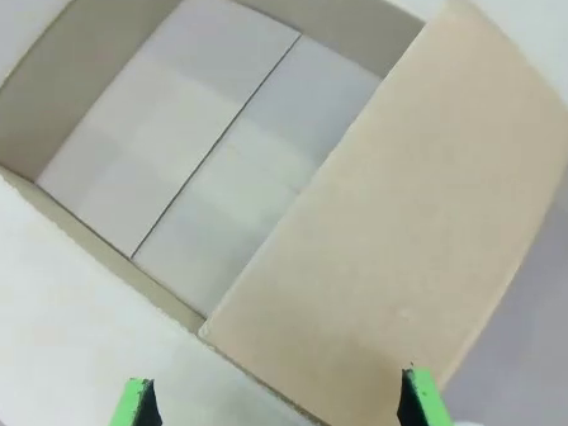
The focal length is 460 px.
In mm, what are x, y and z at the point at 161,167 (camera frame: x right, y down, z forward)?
(-100, -38, 368)

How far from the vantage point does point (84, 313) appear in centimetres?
24.9

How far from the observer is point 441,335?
222mm

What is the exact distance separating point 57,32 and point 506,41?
0.31 m

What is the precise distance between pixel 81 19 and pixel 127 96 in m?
0.09

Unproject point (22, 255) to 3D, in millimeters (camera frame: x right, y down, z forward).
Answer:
(-167, 24, 260)

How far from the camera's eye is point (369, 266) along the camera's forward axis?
0.711 ft

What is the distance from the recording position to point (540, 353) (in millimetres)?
321

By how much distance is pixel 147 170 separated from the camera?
36.8 centimetres

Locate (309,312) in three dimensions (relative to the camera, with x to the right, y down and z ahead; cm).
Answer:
(1.2, 4.6, 21.1)

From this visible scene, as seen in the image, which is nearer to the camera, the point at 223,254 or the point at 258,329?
the point at 258,329

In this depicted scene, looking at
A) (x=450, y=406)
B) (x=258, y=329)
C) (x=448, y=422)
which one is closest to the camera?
(x=448, y=422)

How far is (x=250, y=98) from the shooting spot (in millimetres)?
378

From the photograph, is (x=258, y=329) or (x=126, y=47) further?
(x=126, y=47)

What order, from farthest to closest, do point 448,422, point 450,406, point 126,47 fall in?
1. point 126,47
2. point 450,406
3. point 448,422

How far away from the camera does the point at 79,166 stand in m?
0.37

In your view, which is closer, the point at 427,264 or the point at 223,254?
the point at 427,264

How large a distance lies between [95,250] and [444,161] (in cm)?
22.5

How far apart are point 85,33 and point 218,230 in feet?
0.64

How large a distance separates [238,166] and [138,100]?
0.369ft

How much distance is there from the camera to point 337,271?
21.4 cm

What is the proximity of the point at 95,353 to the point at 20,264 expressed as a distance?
0.08 metres

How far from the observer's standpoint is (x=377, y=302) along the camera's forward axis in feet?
0.71
